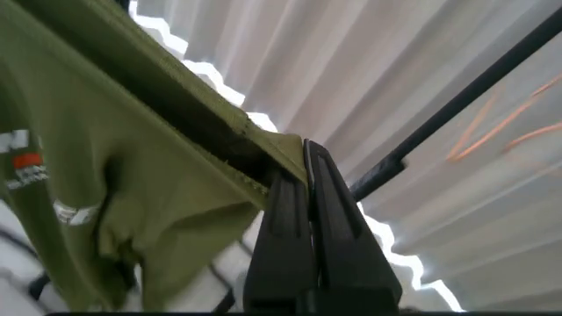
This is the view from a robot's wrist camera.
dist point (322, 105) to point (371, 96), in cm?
I get 22.5cm.

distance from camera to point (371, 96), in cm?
Around 110.4cm.

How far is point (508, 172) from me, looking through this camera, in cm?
98.0cm, roughly.

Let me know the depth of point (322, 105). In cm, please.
It's roughly 125.6cm from the lens.

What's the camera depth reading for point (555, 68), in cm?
79.6cm from the camera.

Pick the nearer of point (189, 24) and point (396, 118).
Point (396, 118) is the nearer one.

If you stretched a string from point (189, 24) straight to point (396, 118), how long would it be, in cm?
Roughly 110.7cm in a straight line.

